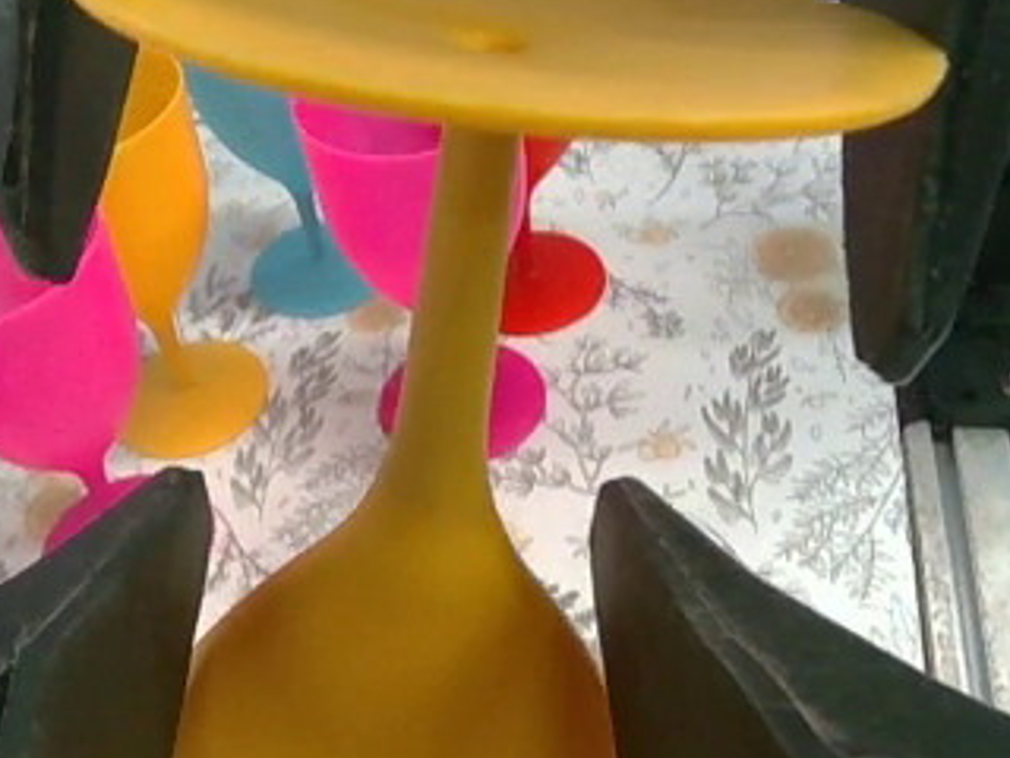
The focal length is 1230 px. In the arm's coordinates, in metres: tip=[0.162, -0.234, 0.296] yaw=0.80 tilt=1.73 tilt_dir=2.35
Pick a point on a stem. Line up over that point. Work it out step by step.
Stem: at (440, 472)
Going straight down, the gripper lands at: (383, 501)
Gap right in the picture ≈ 0.010 m
Gap up in the picture ≈ -0.016 m, ignoring height (the point only appears above the landing spot because of the viewpoint)
Picture right, in the arm's axes = (cos(yaw), sin(yaw)) = (cos(0.80), sin(0.80)) = (0.697, 0.717)
Picture up, in the arm's axes = (-sin(yaw), cos(yaw)) = (-0.717, 0.697)
Move = gap right × picture right + gap up × picture up = 0.010 × (0.697, 0.717) + (-0.016) × (-0.717, 0.697) = (0.018, -0.004) m
New position = tip + move = (0.162, -0.234) + (0.018, -0.004) = (0.180, -0.238) m
Length of the move = √(0.018² + (-0.004)²) = 0.018 m
Lined up to begin with (within 0.02 m)? 0.018 < 0.02, so yes
